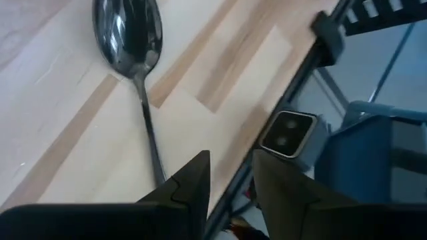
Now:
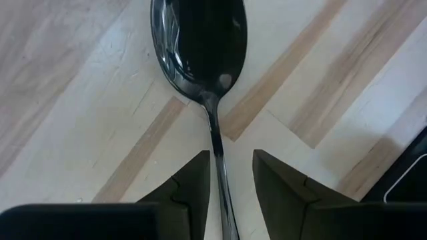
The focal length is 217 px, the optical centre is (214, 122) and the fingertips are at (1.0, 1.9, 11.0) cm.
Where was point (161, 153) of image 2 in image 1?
[101, 119]
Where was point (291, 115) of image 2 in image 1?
[198, 90]
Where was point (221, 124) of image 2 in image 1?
[147, 96]
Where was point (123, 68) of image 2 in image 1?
[66, 48]
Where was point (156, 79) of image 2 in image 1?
[94, 59]
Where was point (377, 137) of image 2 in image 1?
[254, 105]
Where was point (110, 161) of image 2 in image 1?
[55, 127]
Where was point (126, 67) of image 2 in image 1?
[68, 48]
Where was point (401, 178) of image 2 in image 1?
[268, 130]
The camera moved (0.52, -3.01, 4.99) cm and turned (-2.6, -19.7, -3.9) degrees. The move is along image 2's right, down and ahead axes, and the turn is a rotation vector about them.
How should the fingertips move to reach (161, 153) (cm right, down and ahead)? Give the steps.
In image 1: (101, 119)
Lens distortion: small
Corrected for the turn = (101, 119) rotated by (2.6, 19.7, 3.9) degrees = (185, 105)
Disparity in y = 105 − 153 = -48 px
Pixels from centre = 105 − 122 = -17 px
Depth = (focal length × move down − pixels from centre × move ahead) ÷ disparity = (217 × (-3.01) − (-17) × 4.99) ÷ (-48) = (-653.17 − (-84.83)) ÷ (-48) = -568.34 ÷ (-48) = 11.8 cm
Right of the camera = (x − centre x) × depth ÷ focal length = (161 − 214) × 11.8 ÷ 217 = -2.9 cm
Down from the camera = (y − centre y) × depth ÷ focal length = (153 − 122) × 11.8 ÷ 217 = 1.7 cm
Offset = (right, down, depth) − fingertips = (-2.9, 1.7, 11.8) − (1.0, 1.9, 11.0) = (-3.9, -0.2, 0.8) cm
Is that point where the fingertips would close? maybe
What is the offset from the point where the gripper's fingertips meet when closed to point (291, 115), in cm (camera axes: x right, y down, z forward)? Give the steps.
In image 1: (198, 90)
Lens distortion: small
Corrected for the turn = (198, 90) rotated by (2.6, 19.7, 3.9) degrees = (277, 80)
Disparity in y = 80 − 115 = -35 px
Pixels from centre = 80 − 122 = -42 px
Depth = (focal length × move down − pixels from centre × move ahead) ÷ disparity = (217 × (-3.01) − (-42) × 4.99) ÷ (-35) = (-653.17 − (-209.58)) ÷ (-35) = -443.59 ÷ (-35) = 12.7 cm
Right of the camera = (x − centre x) × depth ÷ focal length = (291 − 214) × 12.7 ÷ 217 = 4.5 cm
Down from the camera = (y − centre y) × depth ÷ focal length = (115 − 122) × 12.7 ÷ 217 = -0.4 cm
Offset = (right, down, depth) − fingertips = (4.5, -0.4, 12.7) − (1.0, 1.9, 11.0) = (3.5, -2.3, 1.7) cm
Is that point where the fingertips would close? no
